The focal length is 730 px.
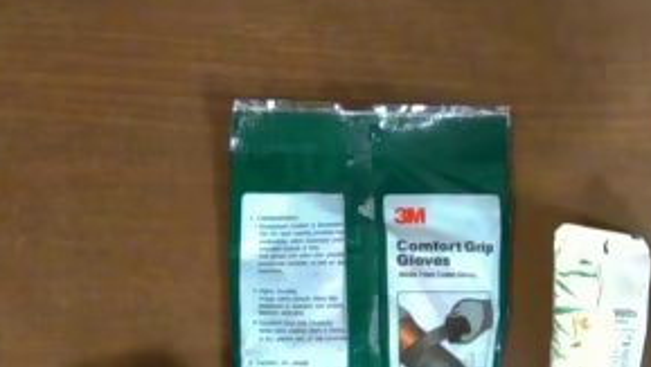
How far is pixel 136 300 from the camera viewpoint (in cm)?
35.5

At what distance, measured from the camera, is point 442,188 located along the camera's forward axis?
0.37 metres

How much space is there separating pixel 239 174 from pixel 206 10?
86mm

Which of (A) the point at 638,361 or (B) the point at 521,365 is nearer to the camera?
(A) the point at 638,361

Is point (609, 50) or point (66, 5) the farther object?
point (609, 50)

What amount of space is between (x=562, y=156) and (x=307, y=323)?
0.528ft

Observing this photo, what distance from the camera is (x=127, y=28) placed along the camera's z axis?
1.208 ft

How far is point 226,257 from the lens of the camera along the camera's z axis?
362mm

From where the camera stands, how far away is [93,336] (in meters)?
0.35

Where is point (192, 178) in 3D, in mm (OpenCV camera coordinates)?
(-66, -2, 364)

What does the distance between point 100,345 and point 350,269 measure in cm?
12.7

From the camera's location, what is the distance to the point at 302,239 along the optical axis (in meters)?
0.35

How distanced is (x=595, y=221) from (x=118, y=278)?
247 millimetres

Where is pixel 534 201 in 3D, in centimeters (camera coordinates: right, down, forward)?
(10.9, 1.0, 38.3)

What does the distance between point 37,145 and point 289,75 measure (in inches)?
5.08

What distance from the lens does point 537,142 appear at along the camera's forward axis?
38.6cm

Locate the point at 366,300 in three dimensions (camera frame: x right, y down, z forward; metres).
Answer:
(0.019, 0.057, 0.351)

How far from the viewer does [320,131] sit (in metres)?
0.37

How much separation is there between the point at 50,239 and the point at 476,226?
20.9 cm

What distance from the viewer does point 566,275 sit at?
0.34 meters

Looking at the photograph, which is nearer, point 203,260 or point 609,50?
point 203,260
